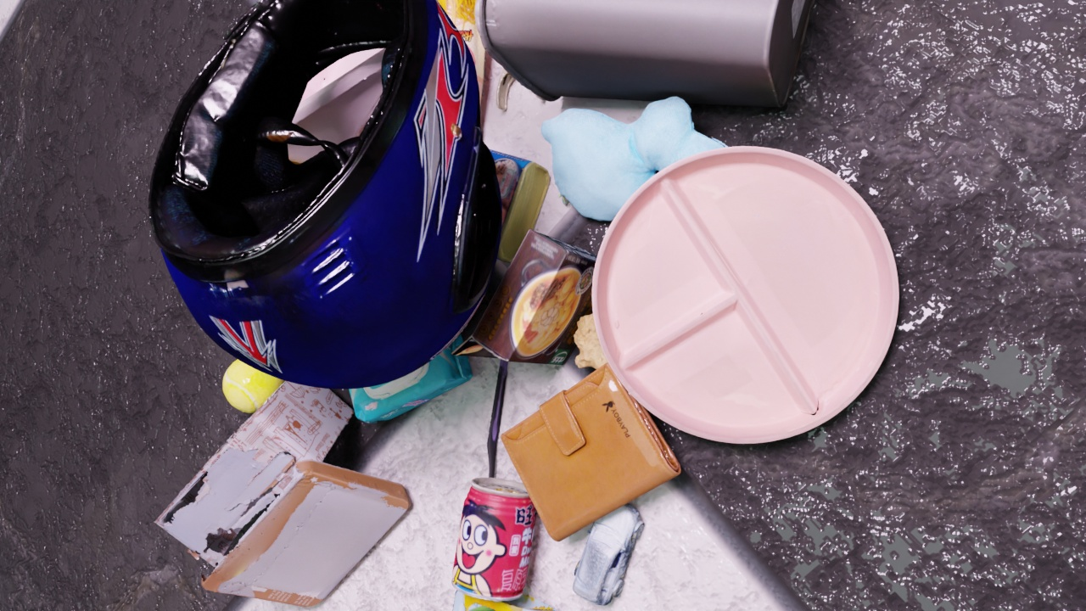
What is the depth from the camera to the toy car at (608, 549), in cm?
66.5
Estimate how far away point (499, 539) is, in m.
0.662
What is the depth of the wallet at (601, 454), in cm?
65.4
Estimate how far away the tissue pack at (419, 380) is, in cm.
77.3
